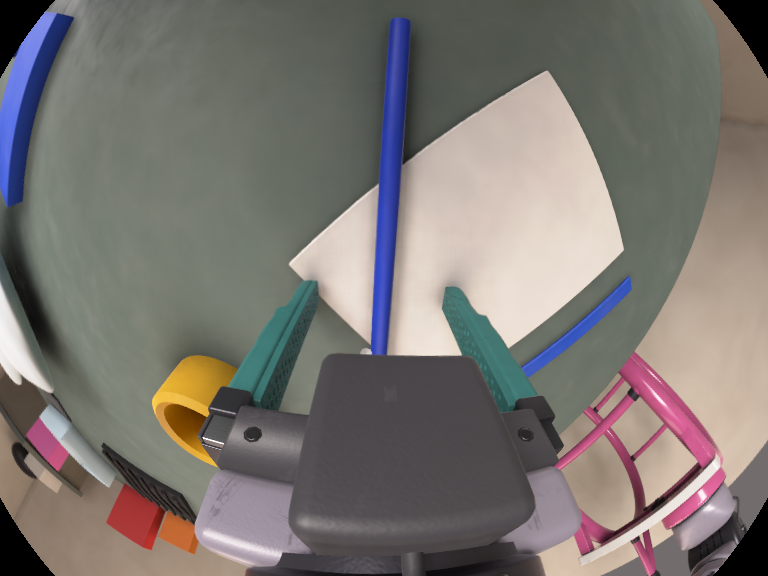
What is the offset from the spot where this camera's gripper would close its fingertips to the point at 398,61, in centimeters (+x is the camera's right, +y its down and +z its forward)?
(0.9, -12.3, -6.6)

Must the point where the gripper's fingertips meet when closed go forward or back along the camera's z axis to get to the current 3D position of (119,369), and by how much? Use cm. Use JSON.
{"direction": "forward", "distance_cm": 4.1}

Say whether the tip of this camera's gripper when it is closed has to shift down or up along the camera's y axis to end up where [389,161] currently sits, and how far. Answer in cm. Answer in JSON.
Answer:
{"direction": "up", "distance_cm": 7.0}

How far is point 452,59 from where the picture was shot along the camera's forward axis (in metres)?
0.112

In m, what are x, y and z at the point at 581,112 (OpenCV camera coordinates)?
(0.140, -0.125, 0.120)

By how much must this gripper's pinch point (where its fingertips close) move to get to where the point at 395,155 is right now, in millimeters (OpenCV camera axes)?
(8, -73, -44)

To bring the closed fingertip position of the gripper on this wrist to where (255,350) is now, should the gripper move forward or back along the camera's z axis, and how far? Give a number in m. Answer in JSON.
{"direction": "back", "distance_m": 0.074}

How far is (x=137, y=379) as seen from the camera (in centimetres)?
21.4

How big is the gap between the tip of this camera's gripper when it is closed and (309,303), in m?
0.048

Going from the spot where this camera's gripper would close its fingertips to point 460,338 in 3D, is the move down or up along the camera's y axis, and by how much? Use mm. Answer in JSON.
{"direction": "down", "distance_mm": 22}

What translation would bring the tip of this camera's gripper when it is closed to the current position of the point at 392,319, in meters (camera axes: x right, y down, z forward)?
(0.007, 0.017, 0.010)

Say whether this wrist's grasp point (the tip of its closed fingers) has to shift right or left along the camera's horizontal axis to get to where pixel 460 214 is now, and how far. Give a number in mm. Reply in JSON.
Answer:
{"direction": "right", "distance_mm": 48}

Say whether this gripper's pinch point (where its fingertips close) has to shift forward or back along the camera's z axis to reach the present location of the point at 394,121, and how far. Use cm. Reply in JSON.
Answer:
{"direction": "back", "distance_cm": 5.1}

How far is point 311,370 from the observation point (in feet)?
0.657

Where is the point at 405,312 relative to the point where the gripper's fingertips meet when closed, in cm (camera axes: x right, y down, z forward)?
(1.6, 1.2, 0.8)

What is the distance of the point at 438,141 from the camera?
0.433ft

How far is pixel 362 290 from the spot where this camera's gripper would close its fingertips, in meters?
0.013

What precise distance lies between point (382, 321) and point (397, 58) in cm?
15.6
